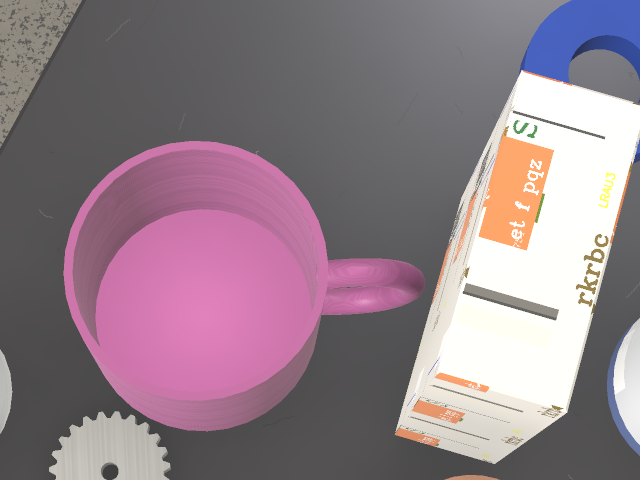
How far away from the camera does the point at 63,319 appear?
0.76m

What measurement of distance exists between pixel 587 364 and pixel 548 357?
186 millimetres

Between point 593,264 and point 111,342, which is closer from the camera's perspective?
point 593,264

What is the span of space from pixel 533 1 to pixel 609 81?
0.04 metres

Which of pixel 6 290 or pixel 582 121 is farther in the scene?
pixel 6 290

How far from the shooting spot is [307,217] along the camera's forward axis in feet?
2.19

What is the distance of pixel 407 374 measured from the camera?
0.76 m

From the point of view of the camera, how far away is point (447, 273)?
0.70 meters

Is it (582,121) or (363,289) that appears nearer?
(582,121)

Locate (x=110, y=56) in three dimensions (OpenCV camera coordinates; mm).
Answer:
(-83, -73, 780)

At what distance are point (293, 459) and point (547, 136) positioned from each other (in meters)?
0.21

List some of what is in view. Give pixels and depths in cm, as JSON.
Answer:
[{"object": "mug", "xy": [210, 283], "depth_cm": 75.9}]

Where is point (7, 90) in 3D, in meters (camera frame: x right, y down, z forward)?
(-0.227, -0.108, 1.424)

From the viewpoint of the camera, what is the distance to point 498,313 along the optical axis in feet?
1.91

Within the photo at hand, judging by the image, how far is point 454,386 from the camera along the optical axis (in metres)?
0.59

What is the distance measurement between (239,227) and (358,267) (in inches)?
3.89

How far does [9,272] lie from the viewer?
0.76 meters

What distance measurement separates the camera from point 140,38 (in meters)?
0.78
